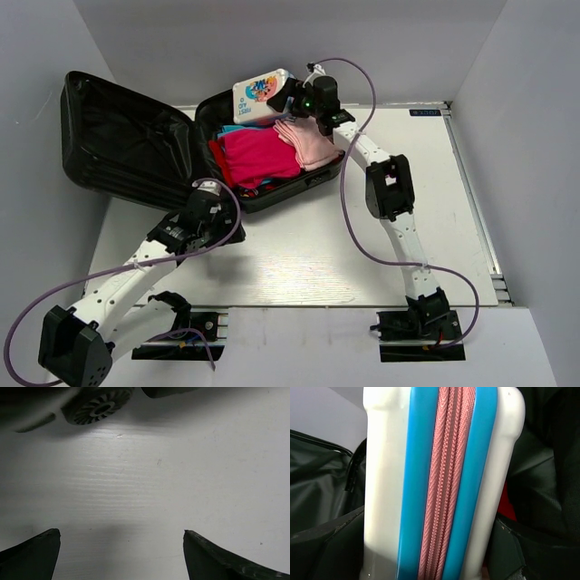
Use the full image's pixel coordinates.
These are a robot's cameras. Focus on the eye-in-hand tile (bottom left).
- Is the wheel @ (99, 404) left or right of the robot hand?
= left
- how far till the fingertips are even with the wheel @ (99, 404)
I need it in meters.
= 0.062
